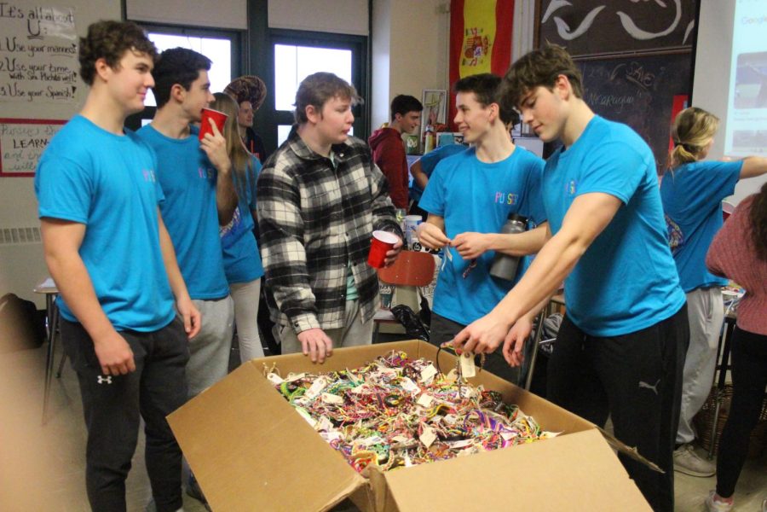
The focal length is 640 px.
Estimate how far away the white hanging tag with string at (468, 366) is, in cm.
149.8
